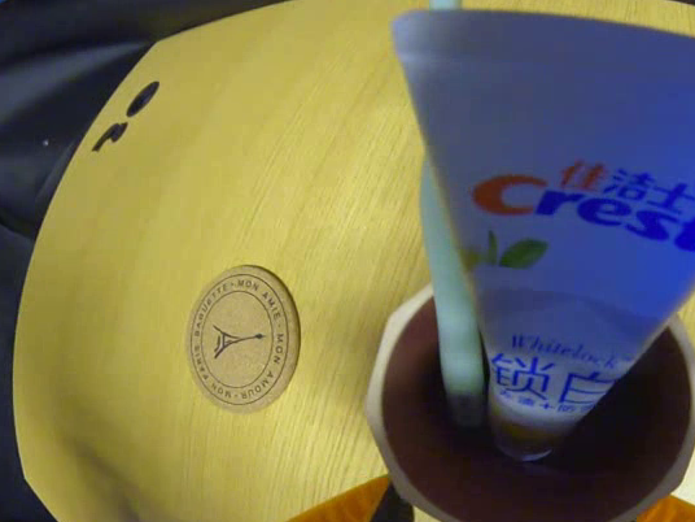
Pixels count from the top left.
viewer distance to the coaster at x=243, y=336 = 9.7in.
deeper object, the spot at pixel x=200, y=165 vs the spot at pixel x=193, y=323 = The spot at pixel x=200, y=165.
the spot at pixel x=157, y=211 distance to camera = 13.1in.
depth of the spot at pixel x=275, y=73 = 12.8in.
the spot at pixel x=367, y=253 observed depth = 8.8in.
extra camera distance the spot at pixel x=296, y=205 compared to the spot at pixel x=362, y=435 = 2.4in.
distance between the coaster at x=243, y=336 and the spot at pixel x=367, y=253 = 3.8in.
